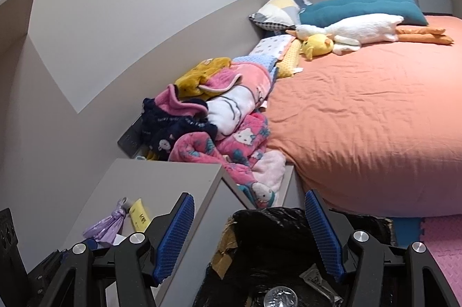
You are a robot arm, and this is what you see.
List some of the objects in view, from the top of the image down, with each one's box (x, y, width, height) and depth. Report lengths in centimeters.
- white duck plush toy: [287, 14, 117, 33], 108.3 cm
- pink fleece blanket: [168, 113, 107, 95], 70.3 cm
- yellow packet: [129, 199, 21, 33], 35.6 cm

